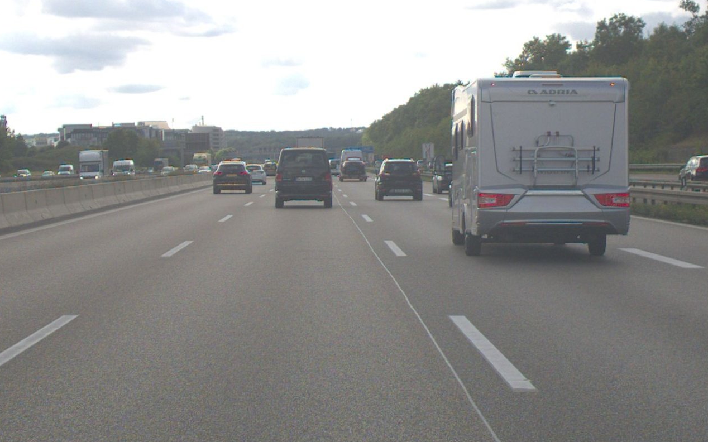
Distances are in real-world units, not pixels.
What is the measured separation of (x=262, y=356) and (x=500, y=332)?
2.78 metres

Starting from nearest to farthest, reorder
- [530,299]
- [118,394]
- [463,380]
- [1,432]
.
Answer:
[1,432] → [118,394] → [463,380] → [530,299]

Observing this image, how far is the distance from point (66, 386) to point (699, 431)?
14.1 ft

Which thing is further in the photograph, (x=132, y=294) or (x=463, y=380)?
(x=132, y=294)

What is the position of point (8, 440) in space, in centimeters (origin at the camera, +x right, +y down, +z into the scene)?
(-184, 116, 1019)

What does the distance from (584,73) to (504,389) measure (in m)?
15.2

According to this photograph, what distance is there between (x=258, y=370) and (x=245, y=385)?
75 centimetres

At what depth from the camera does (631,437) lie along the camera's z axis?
10515 millimetres

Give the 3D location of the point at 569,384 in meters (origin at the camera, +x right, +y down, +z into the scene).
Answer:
(1.45, 1.09, 12.90)

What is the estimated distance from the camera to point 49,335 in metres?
16.1

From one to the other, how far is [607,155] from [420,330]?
34.9 feet

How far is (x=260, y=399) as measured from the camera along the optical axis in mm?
11968

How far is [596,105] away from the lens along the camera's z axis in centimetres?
2725

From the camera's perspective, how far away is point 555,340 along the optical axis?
1594cm

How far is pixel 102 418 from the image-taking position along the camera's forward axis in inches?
438

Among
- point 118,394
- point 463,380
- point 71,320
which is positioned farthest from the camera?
point 71,320

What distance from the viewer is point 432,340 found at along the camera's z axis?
52.4 feet

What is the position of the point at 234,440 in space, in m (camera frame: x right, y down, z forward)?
(-0.64, 1.17, 10.31)

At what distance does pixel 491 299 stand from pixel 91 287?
4.84 metres

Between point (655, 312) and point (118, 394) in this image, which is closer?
point (118, 394)

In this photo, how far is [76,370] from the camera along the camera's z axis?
13.6 metres

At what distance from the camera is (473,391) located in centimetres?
1246

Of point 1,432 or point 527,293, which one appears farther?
point 527,293
